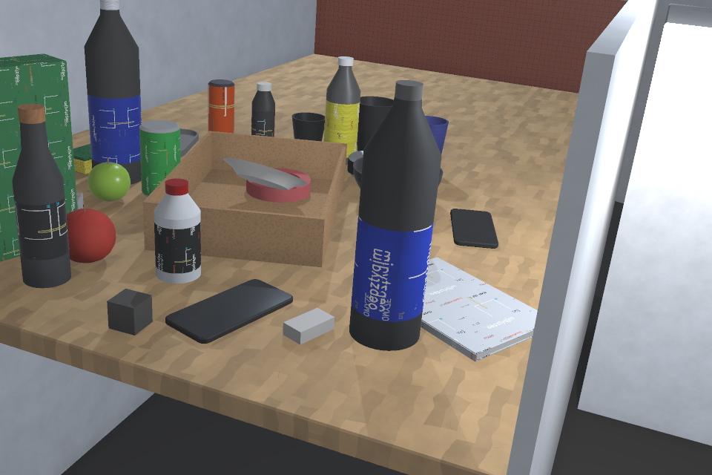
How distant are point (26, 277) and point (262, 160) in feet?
1.821

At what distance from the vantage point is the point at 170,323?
92.8 centimetres

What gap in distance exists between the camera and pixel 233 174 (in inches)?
57.01

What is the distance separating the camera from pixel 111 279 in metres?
1.033

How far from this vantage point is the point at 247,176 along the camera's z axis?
125.9 cm

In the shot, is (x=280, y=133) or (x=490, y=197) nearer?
(x=490, y=197)

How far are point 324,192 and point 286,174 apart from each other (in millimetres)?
174

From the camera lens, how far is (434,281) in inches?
42.35

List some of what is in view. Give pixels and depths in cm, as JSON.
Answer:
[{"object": "cube", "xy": [130, 312], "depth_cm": 89.8}, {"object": "phone", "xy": [228, 311], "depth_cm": 96.1}]

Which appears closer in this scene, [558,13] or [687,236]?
[687,236]

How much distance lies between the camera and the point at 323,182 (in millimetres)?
1443

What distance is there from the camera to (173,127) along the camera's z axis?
1282 mm

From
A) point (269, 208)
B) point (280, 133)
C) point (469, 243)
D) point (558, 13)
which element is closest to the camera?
point (469, 243)

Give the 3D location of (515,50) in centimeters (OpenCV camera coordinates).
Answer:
(49.5, -58.1, 240.1)

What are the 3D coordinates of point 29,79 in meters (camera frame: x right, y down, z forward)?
(-0.426, -0.206, 1.006)

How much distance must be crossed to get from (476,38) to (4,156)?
1730mm

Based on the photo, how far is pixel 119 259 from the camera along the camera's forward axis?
109.0cm

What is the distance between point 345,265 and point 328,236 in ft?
0.244
